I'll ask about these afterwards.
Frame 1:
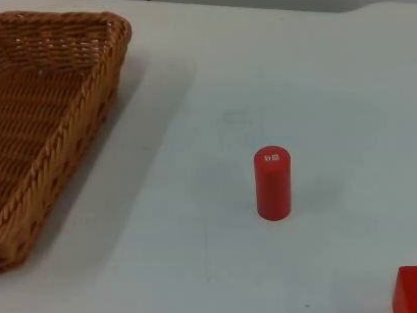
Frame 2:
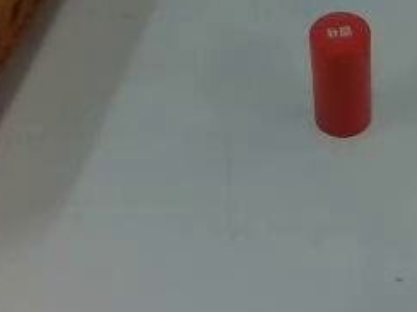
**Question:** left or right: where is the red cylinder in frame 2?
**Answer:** right

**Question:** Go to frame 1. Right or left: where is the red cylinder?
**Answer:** right

